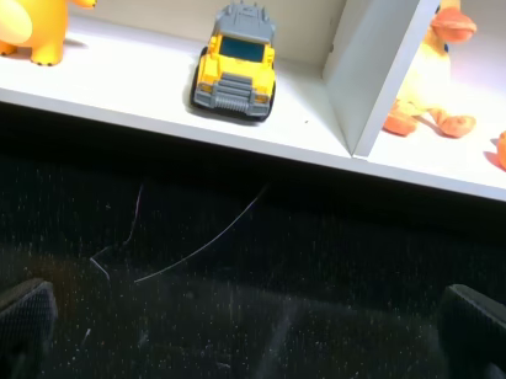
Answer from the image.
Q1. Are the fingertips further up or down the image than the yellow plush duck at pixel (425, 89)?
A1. down

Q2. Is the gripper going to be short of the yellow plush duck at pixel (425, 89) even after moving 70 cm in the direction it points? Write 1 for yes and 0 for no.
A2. 0

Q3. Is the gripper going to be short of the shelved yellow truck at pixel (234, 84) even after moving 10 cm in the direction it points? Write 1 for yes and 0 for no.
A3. 1

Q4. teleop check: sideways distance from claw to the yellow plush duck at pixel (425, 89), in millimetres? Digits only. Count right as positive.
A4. +158

